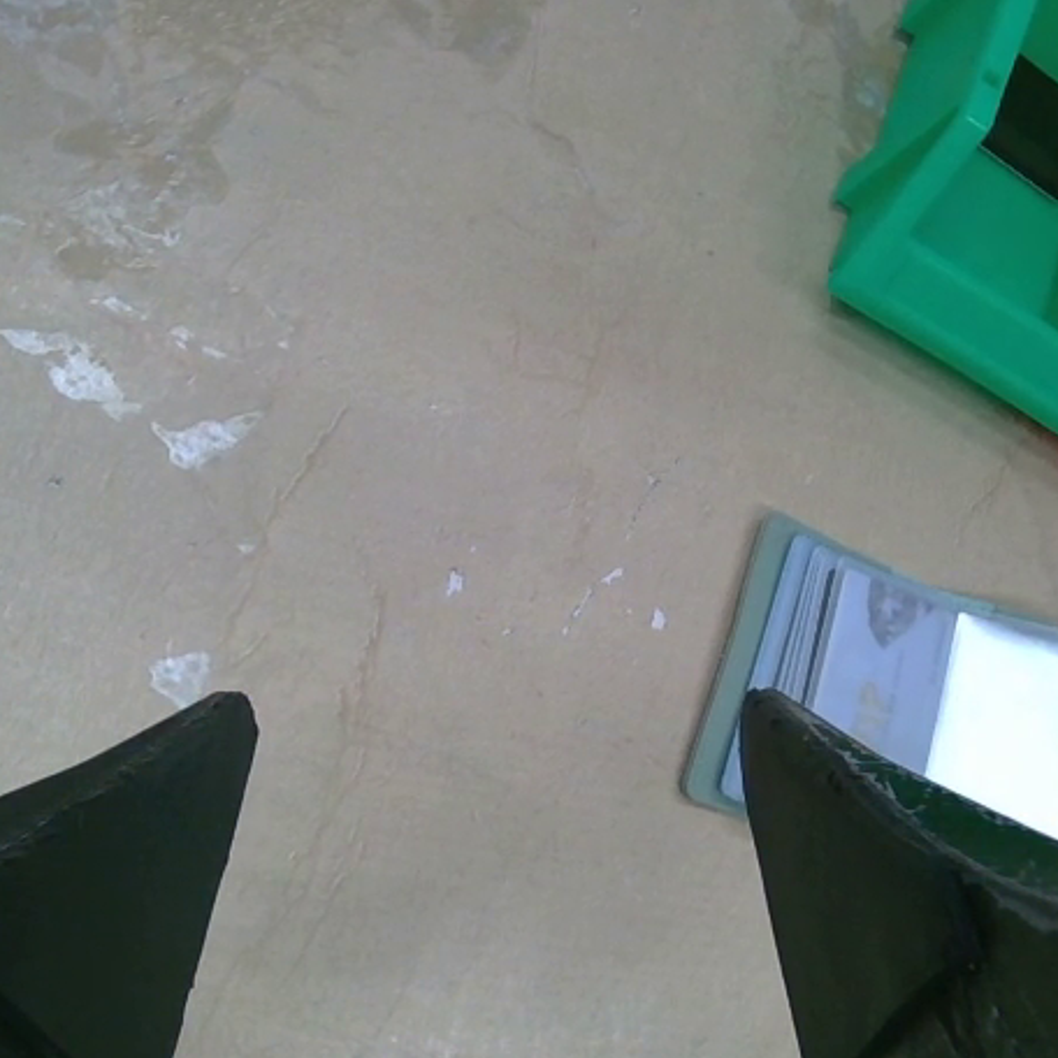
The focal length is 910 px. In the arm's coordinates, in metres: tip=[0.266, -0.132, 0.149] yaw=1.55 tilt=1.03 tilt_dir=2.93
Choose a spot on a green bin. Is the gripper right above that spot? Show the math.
Green bin: pixel (1054, 193)
Spot straight below the gripper: (375, 712)
Error right in the image ≈ 0.281 m
Error up in the image ≈ 0.222 m
Image right, in the arm's axes = (cos(yaw), sin(yaw)) = (cos(1.55), sin(1.55)) = (0.021, 1.000)
Image up, in the arm's axes = (-sin(yaw), cos(yaw)) = (-1.000, 0.021)
Move = error right * image right + error up * image up = 0.281 * (0.021, 1.000) + 0.222 * (-1.000, 0.021) = (-0.216, 0.286) m
Goal = tip + move = (0.266, -0.132) + (-0.216, 0.286) = (0.050, 0.154) m
Distance to move = sqrt((-0.216)^2 + 0.286^2) = 0.358 m
Lined up (within 0.02 m)? 0.358 >= 0.02, so no
